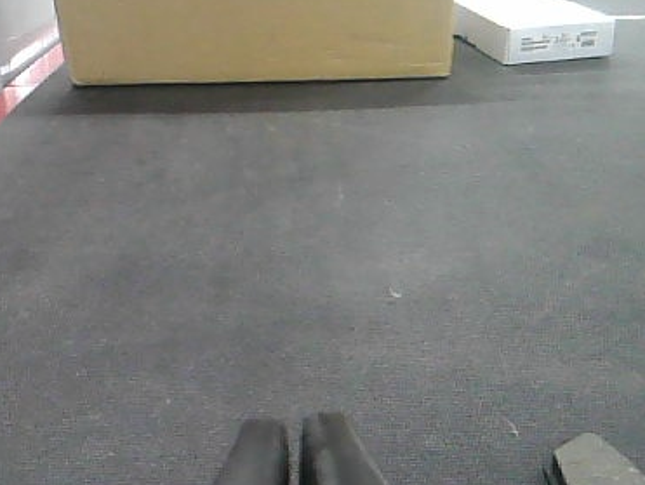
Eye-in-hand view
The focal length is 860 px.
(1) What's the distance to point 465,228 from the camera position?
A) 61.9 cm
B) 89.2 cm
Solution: A
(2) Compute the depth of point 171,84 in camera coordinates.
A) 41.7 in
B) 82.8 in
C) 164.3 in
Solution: A
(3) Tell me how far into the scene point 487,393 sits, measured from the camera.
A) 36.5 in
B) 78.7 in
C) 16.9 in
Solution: C
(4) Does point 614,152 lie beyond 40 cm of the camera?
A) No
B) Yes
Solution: B
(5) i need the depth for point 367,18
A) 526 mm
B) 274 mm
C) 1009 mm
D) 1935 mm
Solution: C
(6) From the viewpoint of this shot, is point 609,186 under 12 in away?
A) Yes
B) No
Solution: B
